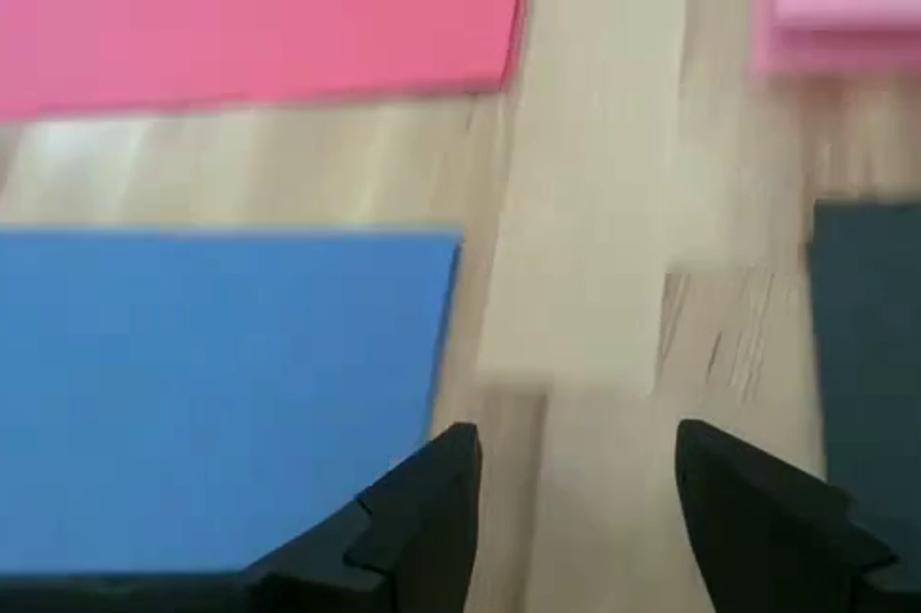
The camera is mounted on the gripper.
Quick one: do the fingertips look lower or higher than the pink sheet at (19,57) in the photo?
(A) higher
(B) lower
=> B
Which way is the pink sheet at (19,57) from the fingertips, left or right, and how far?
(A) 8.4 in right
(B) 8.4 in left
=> B
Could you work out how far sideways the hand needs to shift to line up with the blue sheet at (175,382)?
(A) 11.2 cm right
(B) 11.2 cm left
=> B
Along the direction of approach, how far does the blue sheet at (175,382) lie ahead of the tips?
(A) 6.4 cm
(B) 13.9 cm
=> A
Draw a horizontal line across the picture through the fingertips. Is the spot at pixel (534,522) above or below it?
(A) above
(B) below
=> B
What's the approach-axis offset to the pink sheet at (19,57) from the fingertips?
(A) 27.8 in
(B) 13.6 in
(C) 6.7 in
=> C
